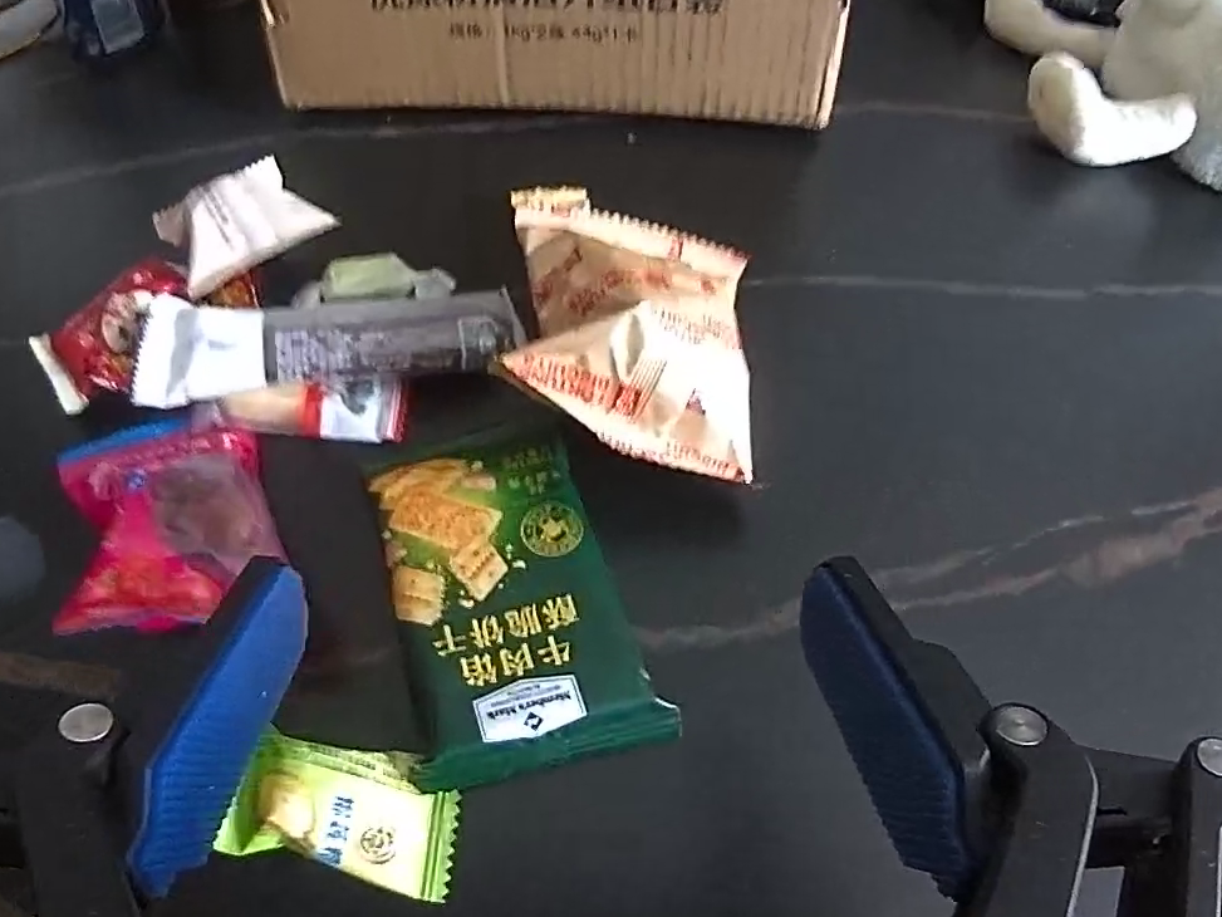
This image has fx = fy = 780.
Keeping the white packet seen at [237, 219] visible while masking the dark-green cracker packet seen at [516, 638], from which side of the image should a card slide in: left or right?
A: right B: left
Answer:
A
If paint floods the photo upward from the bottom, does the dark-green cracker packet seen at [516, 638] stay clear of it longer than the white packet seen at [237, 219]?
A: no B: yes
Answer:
A
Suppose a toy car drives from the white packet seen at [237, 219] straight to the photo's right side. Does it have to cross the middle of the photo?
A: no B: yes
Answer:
B
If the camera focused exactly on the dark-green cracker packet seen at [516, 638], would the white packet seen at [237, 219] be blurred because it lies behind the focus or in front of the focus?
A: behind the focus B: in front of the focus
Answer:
A
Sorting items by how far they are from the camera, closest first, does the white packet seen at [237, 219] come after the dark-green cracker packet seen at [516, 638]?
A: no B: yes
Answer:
B
